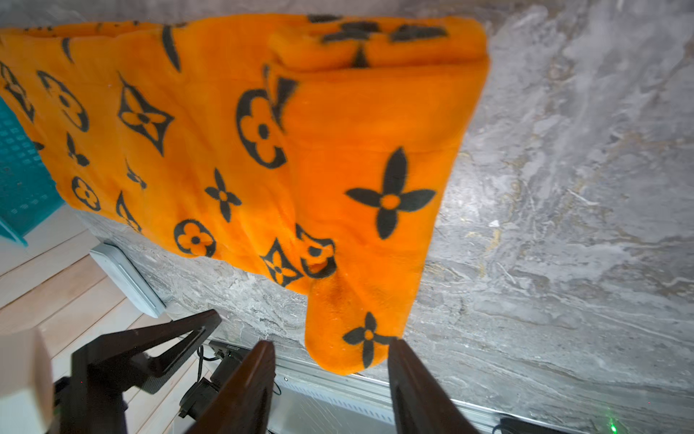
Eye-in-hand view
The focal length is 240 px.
the fabric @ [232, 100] offset from gripper (L/R) (centimeters) ... 7.4 to the left
fingertips to the fabric along approach axis (centimeters) ... 12.2
